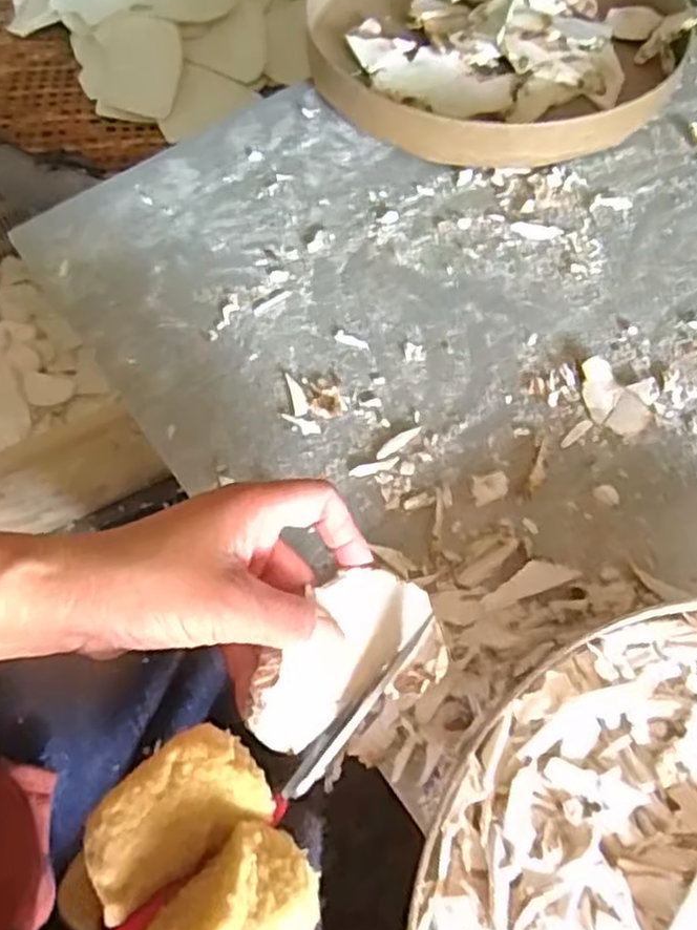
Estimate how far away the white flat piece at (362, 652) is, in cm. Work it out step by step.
Endpoints: (396, 575), (255, 738)
Real span: about 9.1 cm
Span in the image = sqrt((396 - 255)^2 + (738 - 575)^2) = 216 px
Focal length: about 750 px
Depth = focal length * real span / span in the image = 750 * 9.1 / 216 = 31.6 cm
